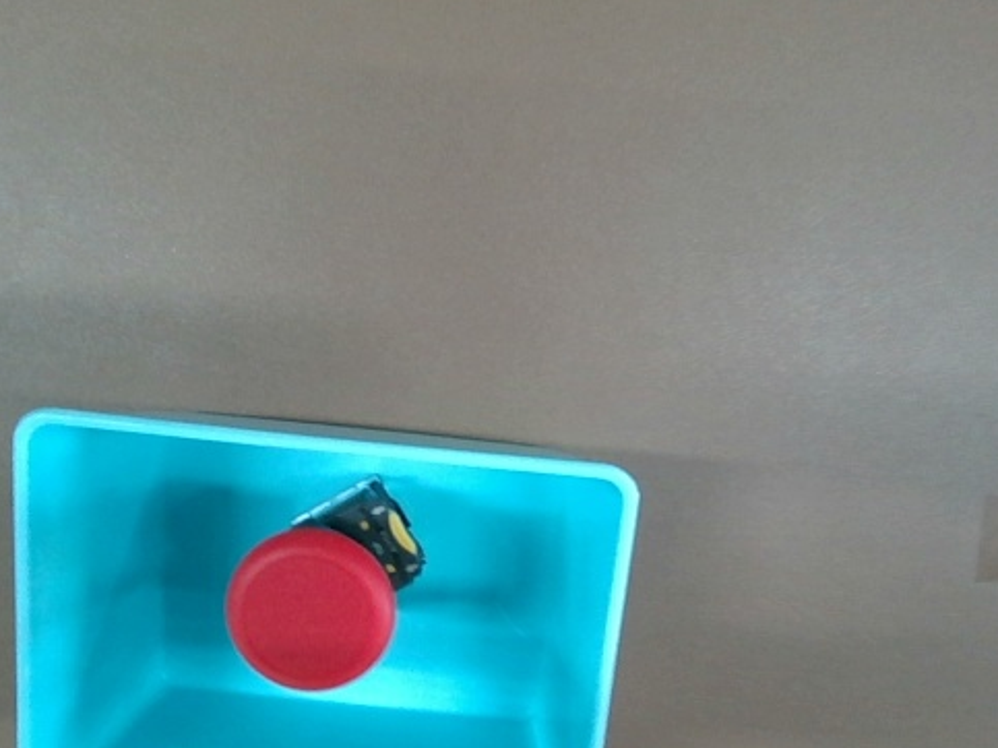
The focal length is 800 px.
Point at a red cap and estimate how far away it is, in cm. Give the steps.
Location: (308, 606)
Edges: (252, 551), (369, 668)
Size in the image = sqrt((369 - 252)**2 + (668 - 551)**2) = 165 px
Real size ~ 4.0 cm
Distance from the camera = focal length * real size / size in the image = 800 * 4.0 / 165 = 19.4 cm
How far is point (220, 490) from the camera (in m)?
0.26
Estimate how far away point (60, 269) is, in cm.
25.0
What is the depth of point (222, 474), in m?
0.26
